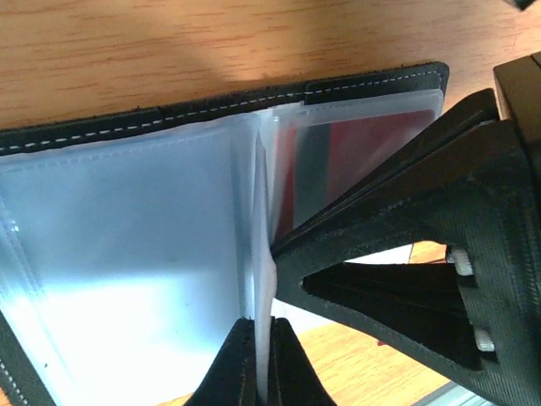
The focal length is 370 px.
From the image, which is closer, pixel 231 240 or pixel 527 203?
pixel 527 203

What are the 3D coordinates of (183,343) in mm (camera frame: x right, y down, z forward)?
(-31, 50, 129)

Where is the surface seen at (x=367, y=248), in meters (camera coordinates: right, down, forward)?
(0.022, 0.011, 0.086)

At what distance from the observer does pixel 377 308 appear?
10.3 cm

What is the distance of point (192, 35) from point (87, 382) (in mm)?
112

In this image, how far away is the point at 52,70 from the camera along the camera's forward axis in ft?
0.251

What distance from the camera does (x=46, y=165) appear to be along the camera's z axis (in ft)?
0.275

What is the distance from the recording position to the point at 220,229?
11.3cm

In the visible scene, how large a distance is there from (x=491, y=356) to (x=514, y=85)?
0.197 ft

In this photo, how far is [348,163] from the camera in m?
0.122

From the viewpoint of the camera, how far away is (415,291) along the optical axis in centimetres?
10.8

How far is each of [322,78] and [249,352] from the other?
7.8cm

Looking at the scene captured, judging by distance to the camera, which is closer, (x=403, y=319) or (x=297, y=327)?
(x=403, y=319)

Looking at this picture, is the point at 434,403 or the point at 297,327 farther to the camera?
the point at 434,403

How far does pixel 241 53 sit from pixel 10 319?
95 mm

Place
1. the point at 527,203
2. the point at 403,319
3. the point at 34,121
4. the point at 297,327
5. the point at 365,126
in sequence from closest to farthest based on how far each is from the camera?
1. the point at 527,203
2. the point at 34,121
3. the point at 403,319
4. the point at 365,126
5. the point at 297,327

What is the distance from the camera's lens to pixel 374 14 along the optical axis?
10.7 centimetres

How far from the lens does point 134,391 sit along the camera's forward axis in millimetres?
131

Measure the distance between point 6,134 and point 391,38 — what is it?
0.107 m

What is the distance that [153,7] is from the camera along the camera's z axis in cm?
8.0

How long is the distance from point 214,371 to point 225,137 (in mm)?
60

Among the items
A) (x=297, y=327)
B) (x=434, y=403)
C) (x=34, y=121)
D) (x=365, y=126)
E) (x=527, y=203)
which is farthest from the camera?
(x=434, y=403)

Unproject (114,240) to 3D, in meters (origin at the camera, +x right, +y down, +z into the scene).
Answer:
(-0.043, 0.010, 0.099)
